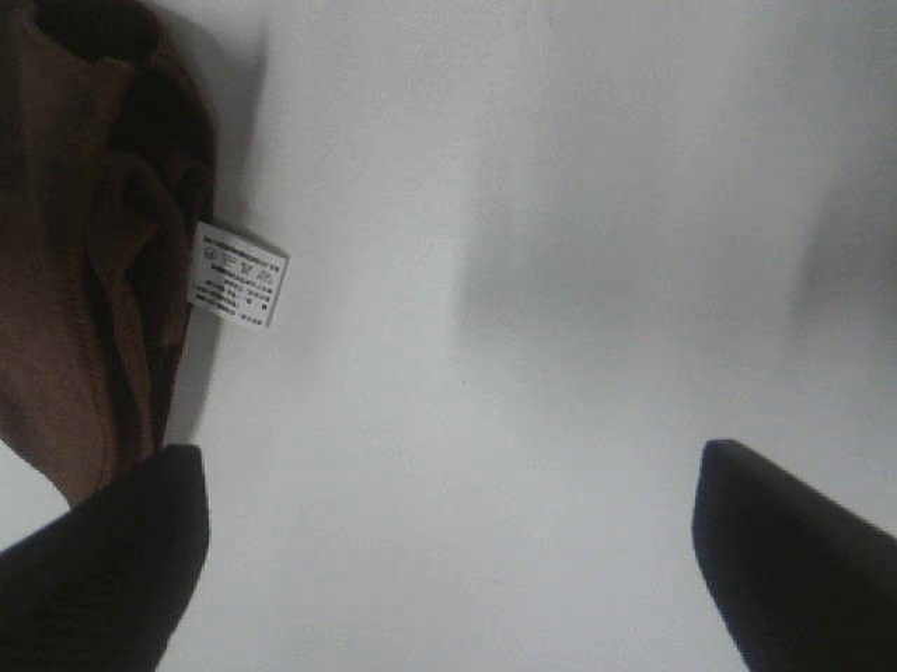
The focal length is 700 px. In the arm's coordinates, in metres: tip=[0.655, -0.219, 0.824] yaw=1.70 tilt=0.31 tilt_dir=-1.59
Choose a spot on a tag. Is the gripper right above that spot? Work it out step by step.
Tag: pixel (234, 276)
Spot straight below the gripper: (531, 339)
Gap right in the image: about -0.091 m
Gap up in the image: about 0.011 m
Image right, in the arm's axes = (cos(yaw), sin(yaw)) = (cos(1.70), sin(1.70)) = (-0.129, 0.992)
Image up, in the arm's axes = (-sin(yaw), cos(yaw)) = (-0.992, -0.129)
Move = gap right * image right + gap up * image up = -0.091 * (-0.129, 0.992) + 0.011 * (-0.992, -0.129) = (0.001, -0.092) m
New position = tip + move = (0.655, -0.219) + (0.001, -0.092) = (0.656, -0.311) m
Distance to move = sqrt(0.001^2 + (-0.092)^2) = 0.092 m
Lined up (within 0.02 m)? 0.092 >= 0.02, so no
